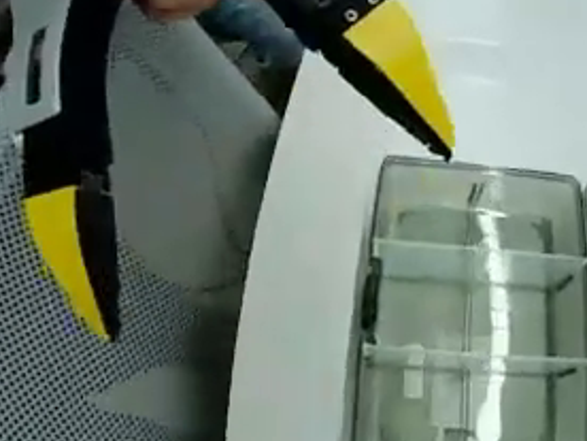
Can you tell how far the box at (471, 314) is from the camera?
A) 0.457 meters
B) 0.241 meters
B)
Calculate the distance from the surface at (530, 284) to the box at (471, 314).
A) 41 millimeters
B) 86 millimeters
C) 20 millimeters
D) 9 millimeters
A)
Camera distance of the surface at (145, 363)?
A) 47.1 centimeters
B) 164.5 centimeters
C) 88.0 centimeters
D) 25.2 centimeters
D)
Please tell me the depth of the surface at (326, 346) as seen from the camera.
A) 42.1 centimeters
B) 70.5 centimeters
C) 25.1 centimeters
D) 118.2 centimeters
C)
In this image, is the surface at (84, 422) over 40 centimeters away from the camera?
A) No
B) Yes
A)
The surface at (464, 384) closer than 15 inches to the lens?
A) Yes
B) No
A)
